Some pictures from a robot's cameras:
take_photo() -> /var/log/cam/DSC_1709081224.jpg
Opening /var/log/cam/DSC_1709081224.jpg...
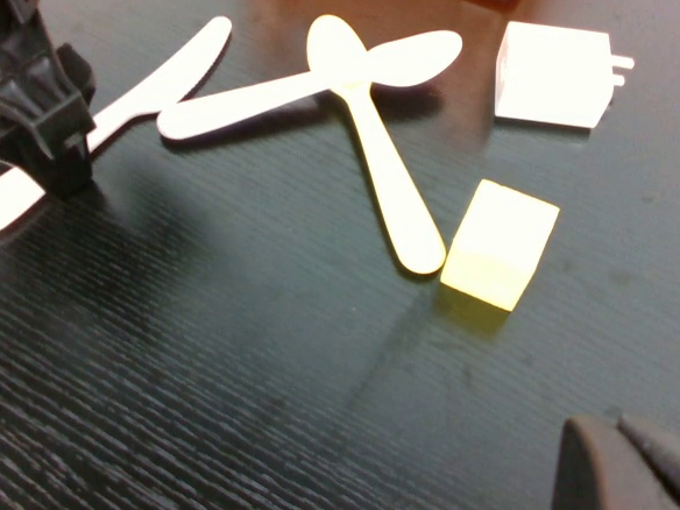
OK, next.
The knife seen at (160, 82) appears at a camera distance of 0.381 meters.
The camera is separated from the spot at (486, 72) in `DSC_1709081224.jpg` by 0.399 meters.
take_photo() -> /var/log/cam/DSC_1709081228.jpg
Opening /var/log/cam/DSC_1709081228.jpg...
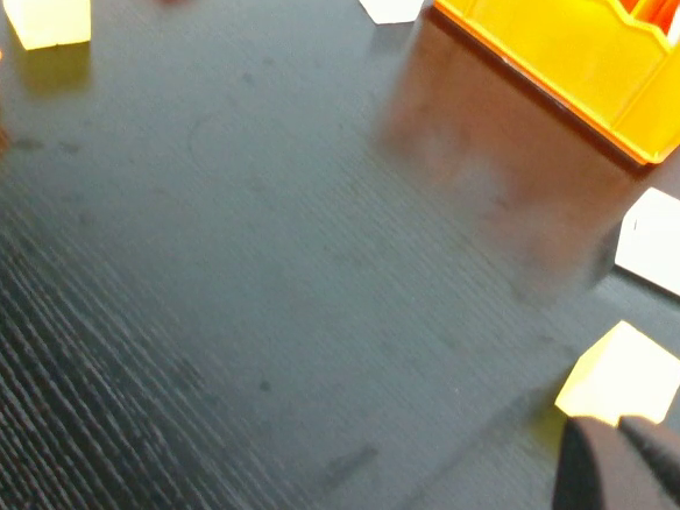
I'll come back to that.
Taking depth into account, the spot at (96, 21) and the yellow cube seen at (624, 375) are 0.337 meters apart.
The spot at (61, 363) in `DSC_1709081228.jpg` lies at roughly 0.285 meters from the camera.
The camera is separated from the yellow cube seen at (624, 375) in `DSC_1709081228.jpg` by 0.312 meters.
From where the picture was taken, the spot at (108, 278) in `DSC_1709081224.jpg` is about 0.317 meters away.
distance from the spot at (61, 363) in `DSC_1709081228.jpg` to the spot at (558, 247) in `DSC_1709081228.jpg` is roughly 0.268 meters
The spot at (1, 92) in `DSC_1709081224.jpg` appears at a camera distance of 0.255 meters.
